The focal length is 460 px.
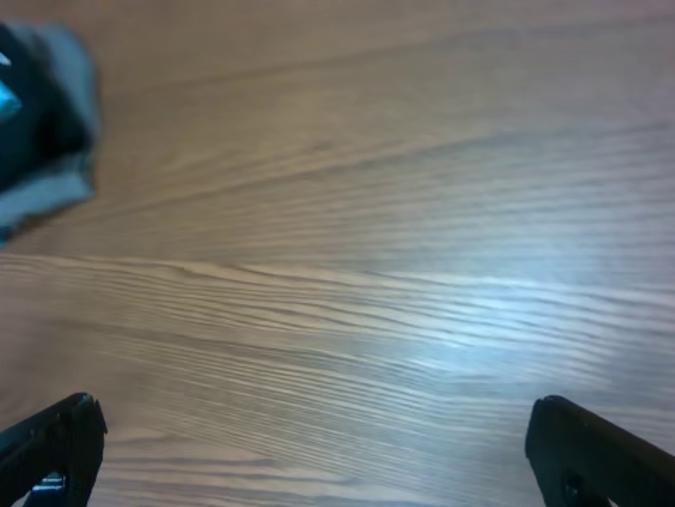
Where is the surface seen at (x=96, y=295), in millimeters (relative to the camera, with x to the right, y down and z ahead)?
(-266, 46, 489)

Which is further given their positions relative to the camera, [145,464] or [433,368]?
[145,464]

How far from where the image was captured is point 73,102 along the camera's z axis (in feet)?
1.791

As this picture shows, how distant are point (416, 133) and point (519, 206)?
0.107 m

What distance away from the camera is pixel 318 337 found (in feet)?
1.277

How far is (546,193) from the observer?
352mm

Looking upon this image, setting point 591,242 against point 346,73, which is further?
point 346,73

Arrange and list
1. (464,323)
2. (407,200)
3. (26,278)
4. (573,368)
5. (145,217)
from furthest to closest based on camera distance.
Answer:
(26,278)
(145,217)
(407,200)
(464,323)
(573,368)

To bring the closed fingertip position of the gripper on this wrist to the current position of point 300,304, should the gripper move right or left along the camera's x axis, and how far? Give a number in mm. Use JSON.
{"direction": "left", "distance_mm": 28}

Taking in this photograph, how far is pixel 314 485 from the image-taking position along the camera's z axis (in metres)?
0.363

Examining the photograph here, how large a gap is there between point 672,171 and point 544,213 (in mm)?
86

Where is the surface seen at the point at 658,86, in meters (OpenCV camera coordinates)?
(0.235, -0.122, 0.342)

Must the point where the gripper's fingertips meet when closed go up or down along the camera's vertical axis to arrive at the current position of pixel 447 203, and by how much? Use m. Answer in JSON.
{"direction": "up", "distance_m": 0.075}

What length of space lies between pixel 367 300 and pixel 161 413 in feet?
0.749

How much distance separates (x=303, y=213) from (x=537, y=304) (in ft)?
0.688

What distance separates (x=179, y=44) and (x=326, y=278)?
35.0cm

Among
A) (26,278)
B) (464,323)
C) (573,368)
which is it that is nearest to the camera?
(573,368)

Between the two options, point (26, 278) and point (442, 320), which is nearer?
point (442, 320)

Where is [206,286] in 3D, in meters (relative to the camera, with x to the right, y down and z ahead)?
(-0.129, 0.032, 0.441)

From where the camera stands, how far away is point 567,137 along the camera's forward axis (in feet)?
1.168

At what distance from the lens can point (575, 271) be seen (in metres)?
0.333

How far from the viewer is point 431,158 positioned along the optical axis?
1.280 ft

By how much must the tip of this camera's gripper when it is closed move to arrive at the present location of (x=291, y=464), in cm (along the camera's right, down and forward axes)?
(-3.3, 13.8, 27.8)

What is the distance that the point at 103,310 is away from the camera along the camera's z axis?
481 mm

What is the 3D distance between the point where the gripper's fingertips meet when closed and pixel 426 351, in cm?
27.5

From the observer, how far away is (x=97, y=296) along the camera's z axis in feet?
1.600

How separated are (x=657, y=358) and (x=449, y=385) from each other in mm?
135
